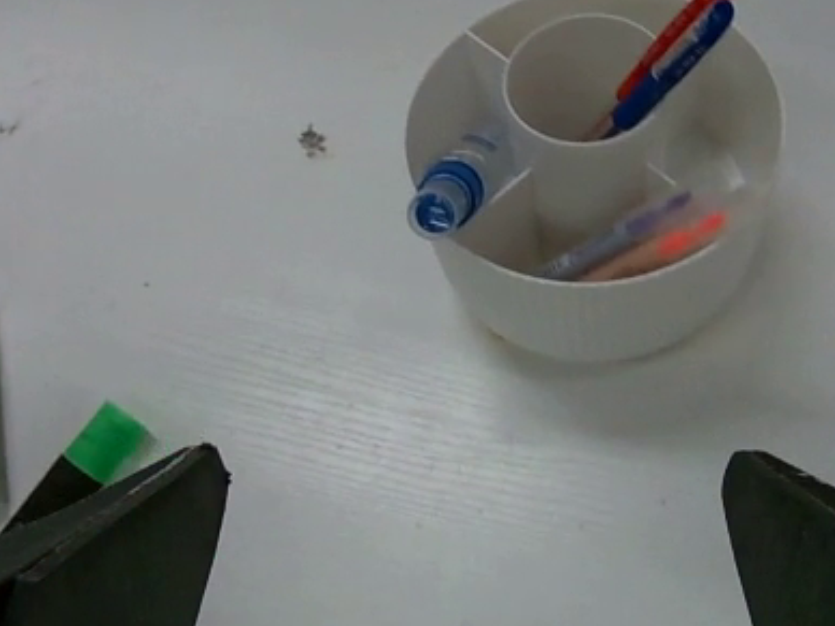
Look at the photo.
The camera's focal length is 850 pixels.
Sideways, where's the green-capped highlighter seen at <115, 437> compared to the fingertips? 0.166 m left
Give the along-axis distance from the fingertip plane to the green-capped highlighter seen at <115, 437>. 0.145 m
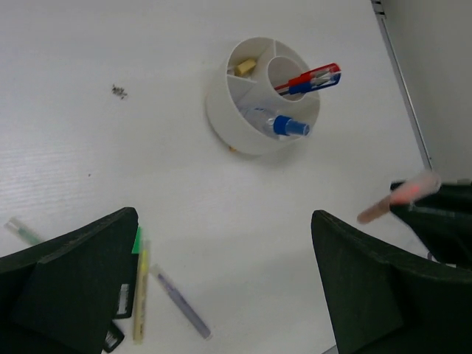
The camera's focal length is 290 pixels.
Sideways, where's the grey pen seen at <172, 293> compared to the fingertips? 0.070 m left
Give the along-axis distance from the fingertip plane to the grey pen seen at <172, 293>. 0.037 m
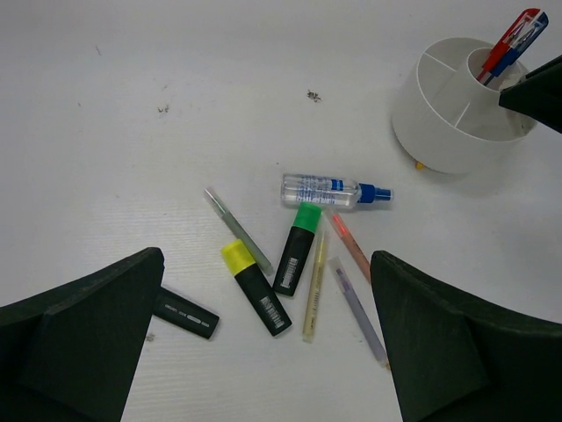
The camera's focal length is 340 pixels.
Sideways, where's the blue pen seen at <514, 53> compared to the fingertips? 0.252 m right
Give the along-axis distance from the fingertip plane to the blue pen seen at <514, 53>. 0.277 m
